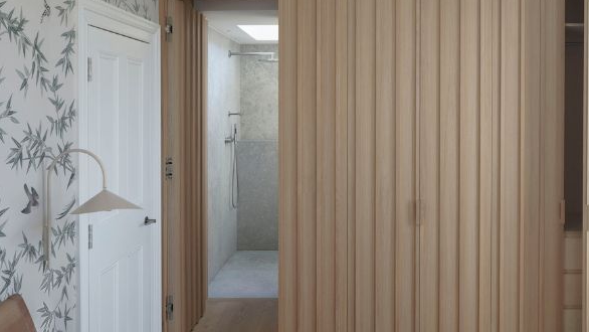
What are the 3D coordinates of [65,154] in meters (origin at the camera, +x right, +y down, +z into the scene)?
(-0.79, -0.04, 2.22)

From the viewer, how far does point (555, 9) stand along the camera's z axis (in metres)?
3.29

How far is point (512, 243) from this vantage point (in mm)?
3373

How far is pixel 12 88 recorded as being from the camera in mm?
2043

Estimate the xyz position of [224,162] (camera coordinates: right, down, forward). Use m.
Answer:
(-0.67, -0.04, 6.09)

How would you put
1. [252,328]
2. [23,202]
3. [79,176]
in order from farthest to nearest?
[252,328]
[79,176]
[23,202]

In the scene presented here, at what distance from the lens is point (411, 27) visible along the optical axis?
3.37 meters

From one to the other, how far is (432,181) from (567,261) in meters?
0.91

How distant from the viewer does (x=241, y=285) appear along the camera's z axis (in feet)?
16.7

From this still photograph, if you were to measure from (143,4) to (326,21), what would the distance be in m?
0.97

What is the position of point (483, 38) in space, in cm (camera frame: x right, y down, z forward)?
(106, -71, 333)

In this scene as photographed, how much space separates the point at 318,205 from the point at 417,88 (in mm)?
868

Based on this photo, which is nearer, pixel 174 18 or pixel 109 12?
pixel 109 12

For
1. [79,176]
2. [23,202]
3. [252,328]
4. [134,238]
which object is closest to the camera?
[23,202]

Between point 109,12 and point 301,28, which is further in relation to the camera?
point 301,28

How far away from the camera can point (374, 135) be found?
11.2ft

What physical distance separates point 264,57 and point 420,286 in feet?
12.5

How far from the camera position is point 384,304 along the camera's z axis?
11.4 feet

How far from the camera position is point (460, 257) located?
3.41 m

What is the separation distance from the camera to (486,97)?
3.34 meters

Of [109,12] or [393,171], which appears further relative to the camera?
[393,171]

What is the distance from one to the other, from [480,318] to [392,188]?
0.89 metres

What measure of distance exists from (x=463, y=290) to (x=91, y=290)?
1955mm
